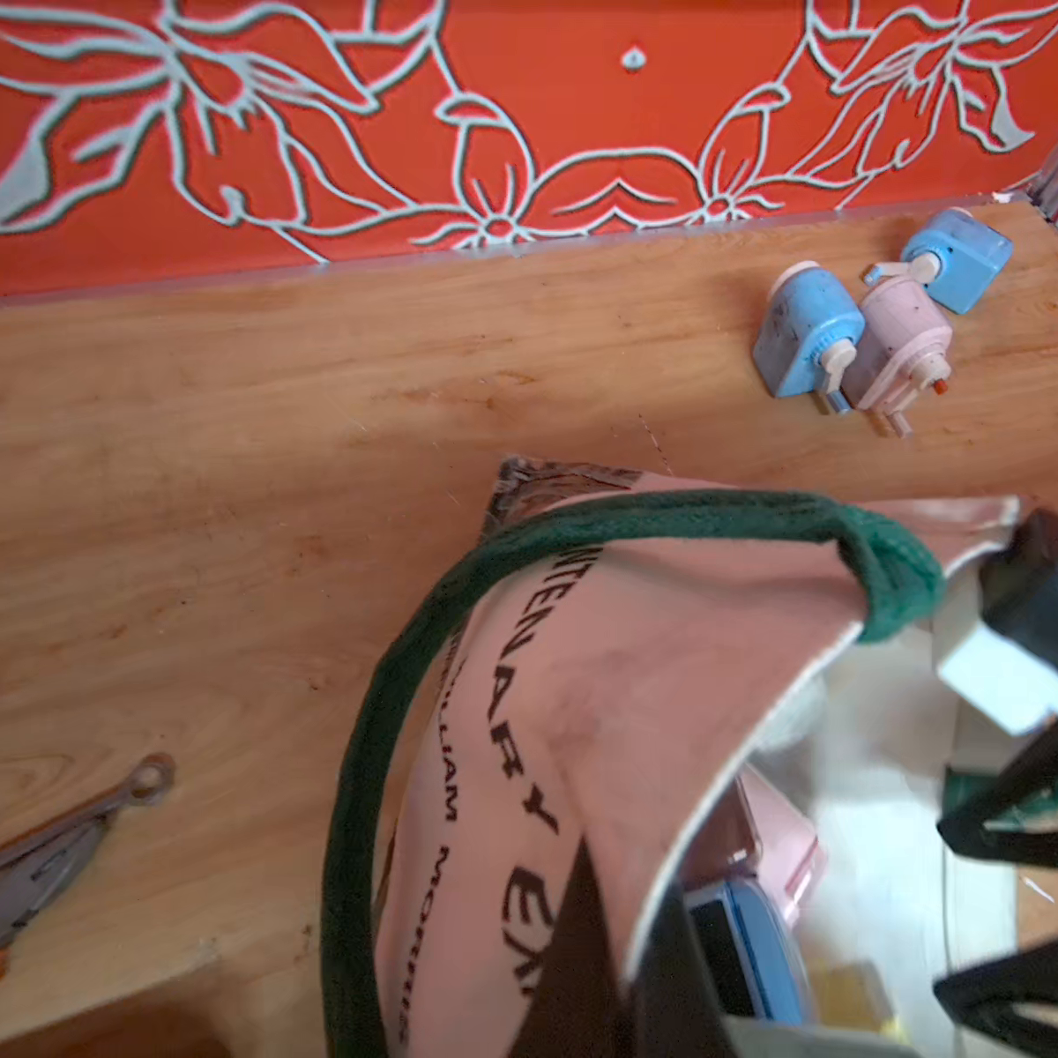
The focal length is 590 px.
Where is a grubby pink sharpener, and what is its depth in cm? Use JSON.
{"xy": [899, 365], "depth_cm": 45.6}
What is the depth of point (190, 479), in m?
0.400
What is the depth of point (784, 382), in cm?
49.0
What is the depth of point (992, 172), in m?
0.707
